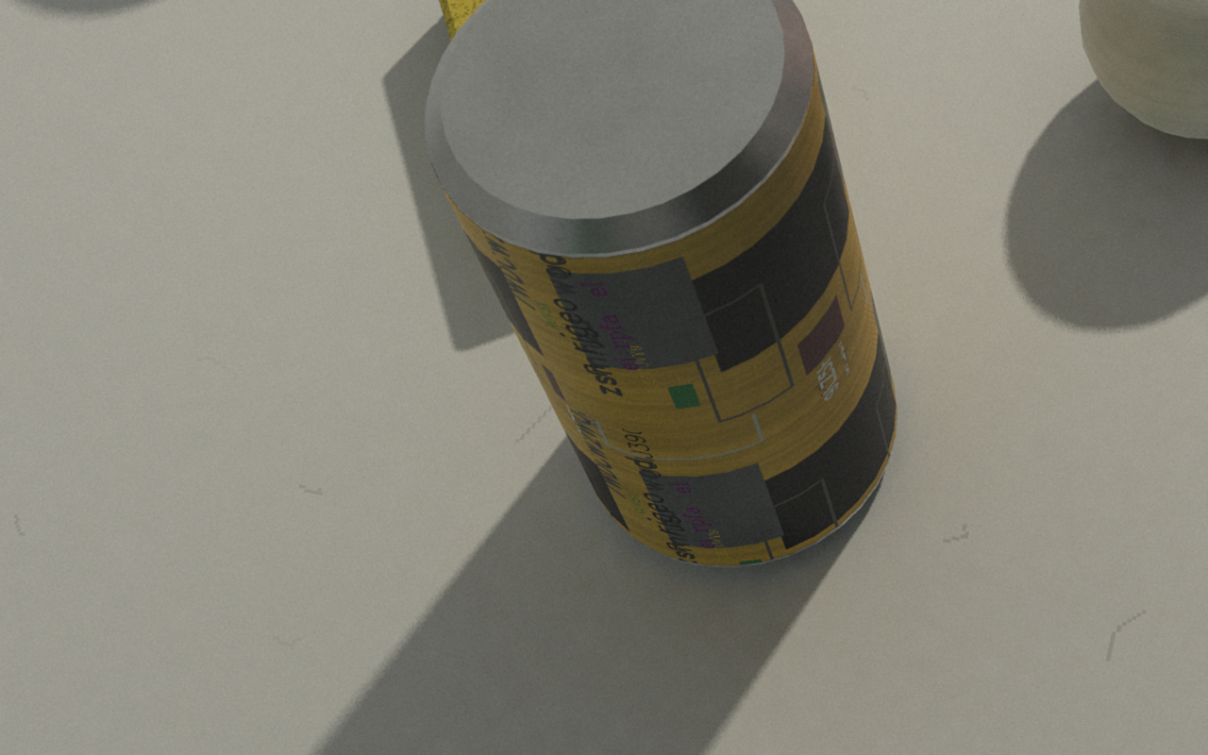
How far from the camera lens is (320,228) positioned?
52.0 cm

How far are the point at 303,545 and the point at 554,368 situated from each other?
106mm

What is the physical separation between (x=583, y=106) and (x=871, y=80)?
159 mm

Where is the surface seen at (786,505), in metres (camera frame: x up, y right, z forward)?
(-0.025, 0.035, 0.426)

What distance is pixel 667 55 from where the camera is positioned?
362 millimetres

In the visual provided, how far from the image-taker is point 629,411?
1.292ft

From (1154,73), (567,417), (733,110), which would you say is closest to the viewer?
(733,110)

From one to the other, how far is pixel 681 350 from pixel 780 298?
19 millimetres

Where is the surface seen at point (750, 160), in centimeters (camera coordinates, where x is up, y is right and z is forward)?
(3.4, 2.3, 34.9)

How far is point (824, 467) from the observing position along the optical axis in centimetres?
42.3

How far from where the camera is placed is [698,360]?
0.378 meters

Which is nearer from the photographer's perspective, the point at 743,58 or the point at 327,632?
the point at 743,58

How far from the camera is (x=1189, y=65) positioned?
43.9 cm

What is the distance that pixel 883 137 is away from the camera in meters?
0.495

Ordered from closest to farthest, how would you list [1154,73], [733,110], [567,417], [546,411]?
1. [733,110]
2. [567,417]
3. [1154,73]
4. [546,411]

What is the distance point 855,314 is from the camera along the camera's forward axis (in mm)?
405

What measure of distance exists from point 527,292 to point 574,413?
0.045 m

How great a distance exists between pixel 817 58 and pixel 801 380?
0.137m

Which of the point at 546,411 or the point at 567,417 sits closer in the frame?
the point at 567,417

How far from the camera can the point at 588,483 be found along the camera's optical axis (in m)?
0.467

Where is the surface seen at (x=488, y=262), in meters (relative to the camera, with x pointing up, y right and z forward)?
(0.019, -0.020, 0.373)

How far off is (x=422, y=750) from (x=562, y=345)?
4.17 inches
